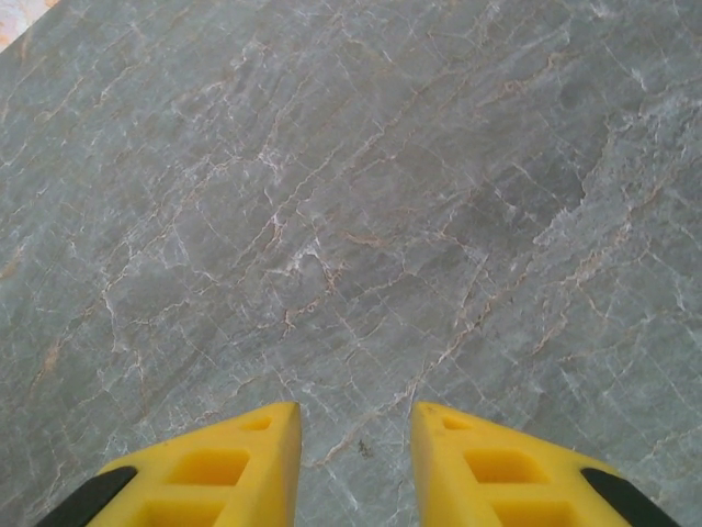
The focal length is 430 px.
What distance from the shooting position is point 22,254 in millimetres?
338

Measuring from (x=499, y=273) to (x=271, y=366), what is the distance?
4.93 inches

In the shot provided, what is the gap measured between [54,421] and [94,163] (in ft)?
0.616

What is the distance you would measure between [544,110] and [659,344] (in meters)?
0.114

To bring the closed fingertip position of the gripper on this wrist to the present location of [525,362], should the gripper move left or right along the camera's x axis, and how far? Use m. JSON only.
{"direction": "right", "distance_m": 0.072}

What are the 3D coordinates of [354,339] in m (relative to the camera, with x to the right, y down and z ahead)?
(0.000, 0.039, 0.212)

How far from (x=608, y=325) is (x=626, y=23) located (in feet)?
0.459

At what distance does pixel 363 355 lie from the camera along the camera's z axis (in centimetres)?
20.9

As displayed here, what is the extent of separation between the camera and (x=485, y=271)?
19.6 cm

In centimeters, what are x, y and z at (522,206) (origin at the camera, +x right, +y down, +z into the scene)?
(7.7, -2.4, 19.6)

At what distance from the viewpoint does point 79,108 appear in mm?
354

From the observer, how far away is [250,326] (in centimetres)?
23.8

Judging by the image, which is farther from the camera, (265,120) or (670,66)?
(265,120)

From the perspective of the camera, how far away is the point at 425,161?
0.722ft

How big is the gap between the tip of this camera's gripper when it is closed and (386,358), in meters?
0.112

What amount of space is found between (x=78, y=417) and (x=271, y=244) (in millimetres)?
173

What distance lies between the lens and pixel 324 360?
21.6 cm

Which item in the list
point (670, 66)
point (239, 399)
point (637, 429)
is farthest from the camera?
point (239, 399)

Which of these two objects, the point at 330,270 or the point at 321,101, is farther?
the point at 321,101

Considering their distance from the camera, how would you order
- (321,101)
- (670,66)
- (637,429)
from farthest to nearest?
(321,101), (670,66), (637,429)

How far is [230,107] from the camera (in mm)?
284

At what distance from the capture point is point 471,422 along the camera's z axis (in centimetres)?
7.9

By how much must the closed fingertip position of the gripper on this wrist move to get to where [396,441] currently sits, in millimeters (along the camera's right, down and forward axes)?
(18, 47, 100)

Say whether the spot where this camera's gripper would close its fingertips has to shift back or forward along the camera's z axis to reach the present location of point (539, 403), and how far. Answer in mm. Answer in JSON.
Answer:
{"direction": "forward", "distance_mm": 81}

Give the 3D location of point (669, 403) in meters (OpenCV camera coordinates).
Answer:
(0.117, 0.053, 0.158)

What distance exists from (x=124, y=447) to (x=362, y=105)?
24.5 cm

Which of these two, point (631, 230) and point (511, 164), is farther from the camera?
point (511, 164)
